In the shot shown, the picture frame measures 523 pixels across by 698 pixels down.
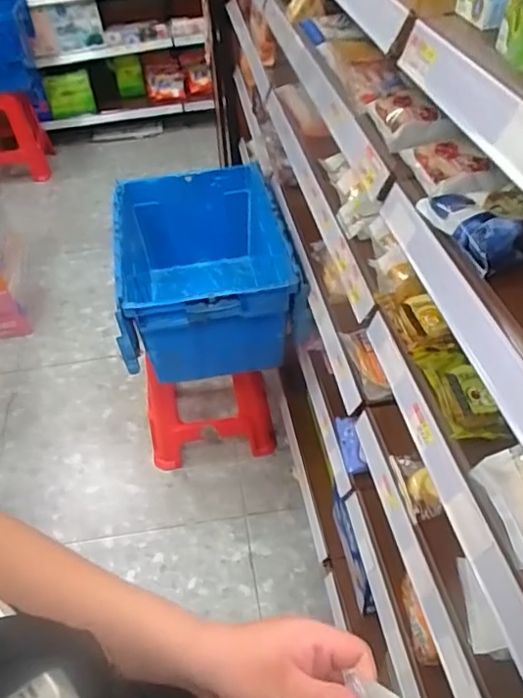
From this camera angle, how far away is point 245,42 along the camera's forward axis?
2.07 meters

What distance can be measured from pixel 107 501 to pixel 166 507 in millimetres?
206

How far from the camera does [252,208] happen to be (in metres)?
1.85

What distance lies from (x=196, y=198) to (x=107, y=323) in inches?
38.30

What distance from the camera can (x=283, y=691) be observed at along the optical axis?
374 mm

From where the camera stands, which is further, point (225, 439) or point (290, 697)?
point (225, 439)

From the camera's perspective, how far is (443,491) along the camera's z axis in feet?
2.21

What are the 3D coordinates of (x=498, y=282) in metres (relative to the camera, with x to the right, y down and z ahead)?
(0.235, -0.064, 0.585)

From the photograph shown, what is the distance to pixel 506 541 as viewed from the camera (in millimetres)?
575

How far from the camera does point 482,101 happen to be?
605 millimetres

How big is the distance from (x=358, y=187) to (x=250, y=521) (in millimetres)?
1077

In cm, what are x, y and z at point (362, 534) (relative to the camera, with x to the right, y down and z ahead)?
(21.2, 39.8, 118.7)

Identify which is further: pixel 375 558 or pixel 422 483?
pixel 375 558

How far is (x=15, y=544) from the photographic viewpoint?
1.398ft

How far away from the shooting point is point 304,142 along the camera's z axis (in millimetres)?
1333

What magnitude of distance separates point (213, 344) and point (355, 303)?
538 mm

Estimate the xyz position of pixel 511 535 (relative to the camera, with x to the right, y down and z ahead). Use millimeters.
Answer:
(253, 191, 572)

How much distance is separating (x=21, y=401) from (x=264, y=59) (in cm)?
151.6

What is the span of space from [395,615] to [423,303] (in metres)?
0.62

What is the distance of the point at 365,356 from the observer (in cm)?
108.7

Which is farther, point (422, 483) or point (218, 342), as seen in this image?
point (218, 342)

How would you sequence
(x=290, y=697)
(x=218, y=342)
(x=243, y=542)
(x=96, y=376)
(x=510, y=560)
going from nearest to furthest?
(x=290, y=697)
(x=510, y=560)
(x=218, y=342)
(x=243, y=542)
(x=96, y=376)

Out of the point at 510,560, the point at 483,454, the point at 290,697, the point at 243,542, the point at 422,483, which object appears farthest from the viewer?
the point at 243,542
